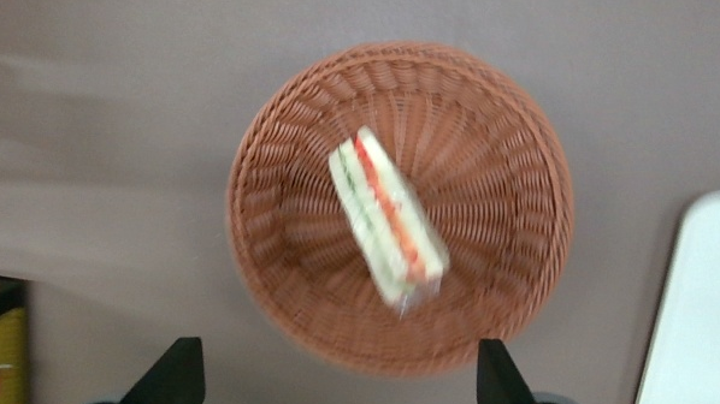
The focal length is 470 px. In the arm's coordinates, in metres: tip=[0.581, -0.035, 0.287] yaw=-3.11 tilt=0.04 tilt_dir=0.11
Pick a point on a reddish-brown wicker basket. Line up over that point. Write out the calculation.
Reddish-brown wicker basket: pixel (467, 136)
Spot straight below the gripper: (372, 222)
Offset right in the image ≈ 0.083 m
Offset up in the image ≈ 0.060 m
Image right, in the arm's axes = (cos(yaw), sin(yaw)) = (cos(-3.11), sin(-3.11)) = (-1.000, -0.032)
Image up, in the arm's axes = (-sin(yaw), cos(yaw)) = (0.032, -1.000)
Move = offset right · image right + offset up · image up = 0.083 · (-1.000, -0.032) + 0.060 · (0.032, -1.000) = (-0.081, -0.063) m
Target = tip + move = (0.581, -0.035) + (-0.081, -0.063) = (0.500, -0.098) m
Distance to move = √((-0.081)² + (-0.063)²) = 0.103 m
Lined up to begin with (within 0.02 m)? 0.103 ≥ 0.02, so no
